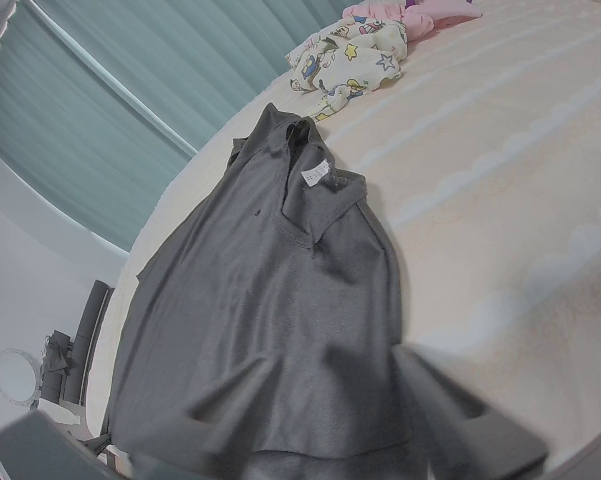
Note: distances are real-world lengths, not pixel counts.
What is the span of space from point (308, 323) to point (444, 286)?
79mm

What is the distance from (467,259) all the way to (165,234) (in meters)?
0.68

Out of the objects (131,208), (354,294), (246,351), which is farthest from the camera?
(131,208)

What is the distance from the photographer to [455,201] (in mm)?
105

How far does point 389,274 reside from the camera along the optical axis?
0.11 metres

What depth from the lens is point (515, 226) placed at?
0.08 m

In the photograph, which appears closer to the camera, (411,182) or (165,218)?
(411,182)

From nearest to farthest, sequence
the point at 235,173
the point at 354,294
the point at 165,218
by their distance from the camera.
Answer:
the point at 354,294, the point at 235,173, the point at 165,218

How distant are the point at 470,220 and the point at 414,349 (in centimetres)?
7.4

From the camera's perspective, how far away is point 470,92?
0.450ft

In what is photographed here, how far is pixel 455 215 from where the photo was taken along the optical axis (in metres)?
0.10

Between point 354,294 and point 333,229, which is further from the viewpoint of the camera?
point 333,229

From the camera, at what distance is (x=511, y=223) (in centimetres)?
7.8

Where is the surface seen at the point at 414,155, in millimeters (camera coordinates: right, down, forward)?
(86, -66, 145)

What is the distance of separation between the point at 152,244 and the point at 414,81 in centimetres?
77.8

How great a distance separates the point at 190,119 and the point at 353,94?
5.233ft

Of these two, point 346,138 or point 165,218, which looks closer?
point 346,138

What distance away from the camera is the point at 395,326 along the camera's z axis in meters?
0.09

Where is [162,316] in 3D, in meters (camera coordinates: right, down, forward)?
(-0.206, 0.110, 0.285)

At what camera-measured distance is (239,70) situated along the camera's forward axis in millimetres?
1214

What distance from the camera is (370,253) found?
118mm

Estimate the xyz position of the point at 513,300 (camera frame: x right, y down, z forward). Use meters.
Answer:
(0.090, 0.027, 0.064)

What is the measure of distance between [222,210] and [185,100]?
4.994 ft
